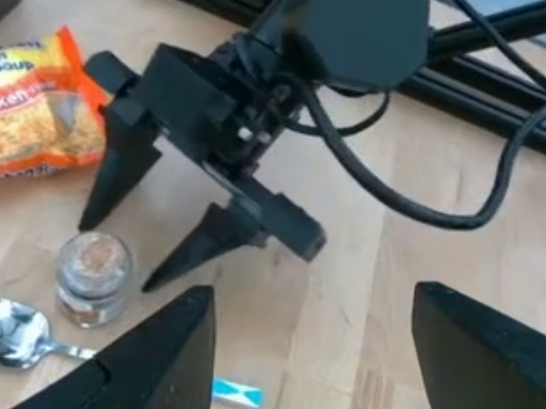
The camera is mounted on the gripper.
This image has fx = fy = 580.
pixel (468, 386) camera depth (centimeters): 8
foreground pick, pixel (48, 338) vs pixel (123, 397): pixel (123, 397)
nearest pick (pixel (143, 2), pixel (294, 264)): pixel (294, 264)
camera depth of pixel (289, 205) (centimeters): 31
pixel (484, 182) distance from lens (centimeters): 52
